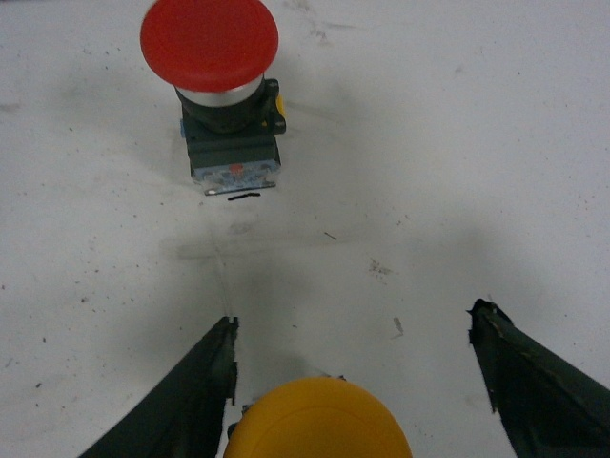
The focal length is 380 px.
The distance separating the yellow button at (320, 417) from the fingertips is 3.0 cm.
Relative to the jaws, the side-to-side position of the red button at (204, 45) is 3.7 cm left.
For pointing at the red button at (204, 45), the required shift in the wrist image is up.
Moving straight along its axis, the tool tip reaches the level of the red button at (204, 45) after 4.3 cm.
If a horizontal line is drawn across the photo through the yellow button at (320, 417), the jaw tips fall above it.
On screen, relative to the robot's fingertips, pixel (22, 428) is lower.
